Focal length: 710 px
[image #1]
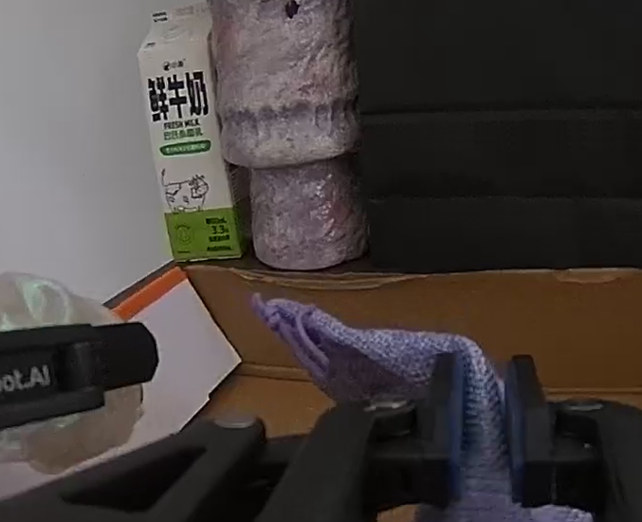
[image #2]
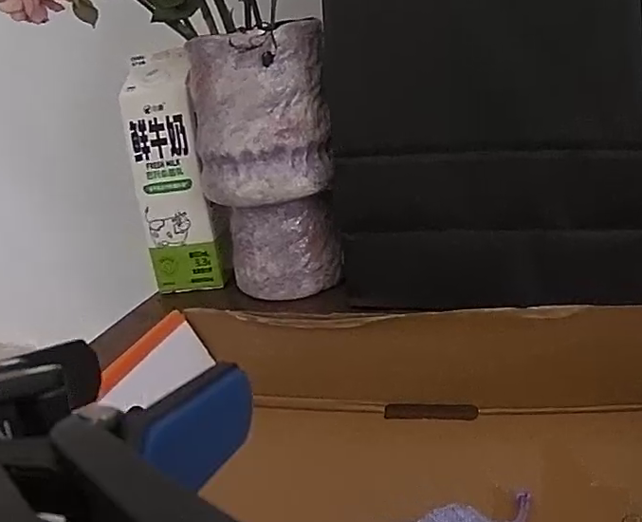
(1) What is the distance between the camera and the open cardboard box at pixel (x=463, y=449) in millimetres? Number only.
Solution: 395
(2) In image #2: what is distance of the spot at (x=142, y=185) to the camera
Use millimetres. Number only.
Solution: 686
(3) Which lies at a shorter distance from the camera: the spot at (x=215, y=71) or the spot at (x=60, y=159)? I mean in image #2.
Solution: spot at (x=215, y=71)
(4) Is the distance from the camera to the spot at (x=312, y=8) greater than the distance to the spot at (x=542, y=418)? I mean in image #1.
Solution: yes
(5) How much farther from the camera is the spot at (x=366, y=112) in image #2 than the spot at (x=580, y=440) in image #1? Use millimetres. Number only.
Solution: 467
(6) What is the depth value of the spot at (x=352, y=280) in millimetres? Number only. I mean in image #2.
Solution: 611
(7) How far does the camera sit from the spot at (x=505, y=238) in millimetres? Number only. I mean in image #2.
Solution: 546
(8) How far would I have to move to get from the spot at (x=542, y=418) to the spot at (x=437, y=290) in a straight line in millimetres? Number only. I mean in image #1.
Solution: 272
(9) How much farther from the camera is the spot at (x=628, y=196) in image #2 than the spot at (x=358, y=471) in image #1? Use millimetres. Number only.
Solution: 407
